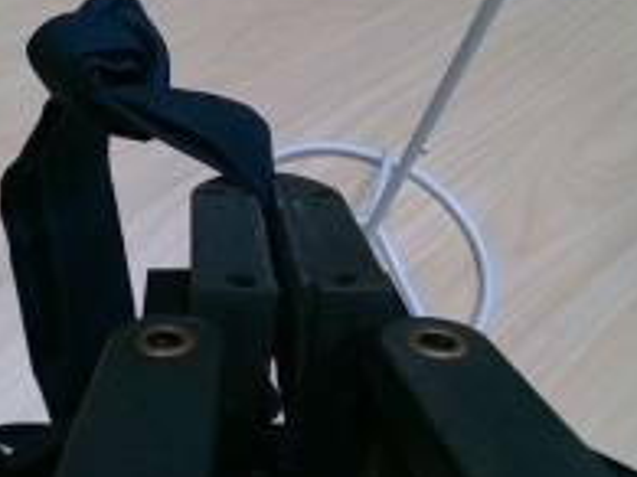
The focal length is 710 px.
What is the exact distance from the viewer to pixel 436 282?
0.355 m

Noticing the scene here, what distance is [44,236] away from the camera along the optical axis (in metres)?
0.120

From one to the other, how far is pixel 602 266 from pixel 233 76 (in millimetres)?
220

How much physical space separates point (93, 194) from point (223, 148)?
0.027m

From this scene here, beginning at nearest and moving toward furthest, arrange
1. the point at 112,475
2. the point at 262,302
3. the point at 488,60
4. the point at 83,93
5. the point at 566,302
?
the point at 112,475, the point at 262,302, the point at 83,93, the point at 566,302, the point at 488,60

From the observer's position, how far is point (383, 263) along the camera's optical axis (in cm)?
35.0

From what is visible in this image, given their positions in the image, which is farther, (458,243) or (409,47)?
(409,47)

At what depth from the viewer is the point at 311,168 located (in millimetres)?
375

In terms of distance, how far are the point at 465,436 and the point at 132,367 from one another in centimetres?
3.3

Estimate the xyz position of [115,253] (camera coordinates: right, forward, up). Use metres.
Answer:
(-0.038, 0.130, -0.003)

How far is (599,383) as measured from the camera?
350 mm

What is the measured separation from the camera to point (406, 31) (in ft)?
1.505

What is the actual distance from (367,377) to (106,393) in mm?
31

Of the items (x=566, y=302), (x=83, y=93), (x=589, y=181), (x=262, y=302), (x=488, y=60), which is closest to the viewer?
(x=262, y=302)

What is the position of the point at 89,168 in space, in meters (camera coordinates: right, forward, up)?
(-0.041, 0.124, 0.013)

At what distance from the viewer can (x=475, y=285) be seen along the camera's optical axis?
0.360 m

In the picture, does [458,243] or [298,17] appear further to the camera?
[298,17]

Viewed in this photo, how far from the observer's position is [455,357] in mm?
77

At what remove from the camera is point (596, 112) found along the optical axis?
1.508ft

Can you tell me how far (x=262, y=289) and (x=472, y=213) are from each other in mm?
313

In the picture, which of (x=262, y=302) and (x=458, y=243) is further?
(x=458, y=243)

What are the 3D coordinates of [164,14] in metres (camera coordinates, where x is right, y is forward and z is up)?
(-0.092, 0.414, 0.134)

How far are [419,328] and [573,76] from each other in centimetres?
43.4
